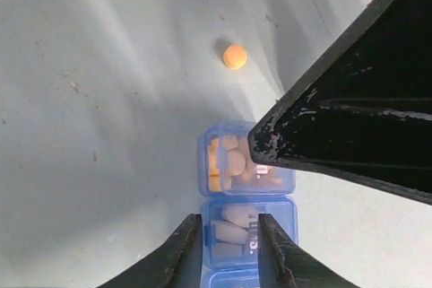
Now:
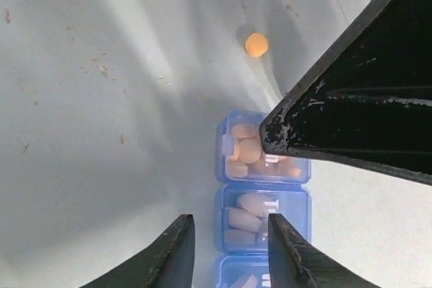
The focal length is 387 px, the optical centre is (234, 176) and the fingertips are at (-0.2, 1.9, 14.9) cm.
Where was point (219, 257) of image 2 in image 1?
[208, 273]
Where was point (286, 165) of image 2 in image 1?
[270, 176]
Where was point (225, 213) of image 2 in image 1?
[211, 226]
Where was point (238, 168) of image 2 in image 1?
[222, 181]
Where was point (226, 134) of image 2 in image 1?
[207, 147]
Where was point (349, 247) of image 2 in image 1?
[333, 260]
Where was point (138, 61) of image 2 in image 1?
[111, 76]
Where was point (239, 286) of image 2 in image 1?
out of view
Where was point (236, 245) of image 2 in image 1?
[223, 259]
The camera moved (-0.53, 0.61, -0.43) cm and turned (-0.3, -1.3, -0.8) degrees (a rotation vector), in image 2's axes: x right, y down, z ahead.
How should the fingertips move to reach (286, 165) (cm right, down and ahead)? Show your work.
Same point in image 1: (270, 176)
Lens distortion: too large to triangulate
Depth by eye ≈ 16.7 cm
Right of the camera = (x − centre x) × depth / focal length = (286 − 234) × 16.7 / 387 = 2.2 cm
Down from the camera = (y − centre y) × depth / focal length = (165 − 176) × 16.7 / 387 = -0.5 cm
Offset = (right, down, depth) − fingertips = (2.2, -0.5, 16.7) − (-0.2, 1.9, 14.9) = (2.4, -2.4, 1.8) cm
Between the fingers? no
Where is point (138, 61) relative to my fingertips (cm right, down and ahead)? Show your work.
Same point in image 1: (111, 76)
Lens distortion: small
Corrected for the turn = (111, 76) rotated by (0.3, 1.3, 0.8) degrees = (122, 73)
Parallax in x = 122 − 138 = -16 px
Pixels from centre = 122 − 234 = -112 px
Depth = (focal length × move right − pixels from centre × move ahead) / parallax = (387 × (-0.53) − (-112) × (-0.43)) / (-16) = (-205.11 − 48.16) / (-16) = -253.27 / (-16) = 15.8 cm
Right of the camera = (x − centre x) × depth / focal length = (138 − 234) × 15.8 / 387 = -3.9 cm
Down from the camera = (y − centre y) × depth / focal length = (61 − 176) × 15.8 / 387 = -4.7 cm
Offset = (right, down, depth) − fingertips = (-3.9, -4.7, 15.8) − (-0.2, 1.9, 14.9) = (-3.7, -6.6, 0.9) cm
Between the fingers? no
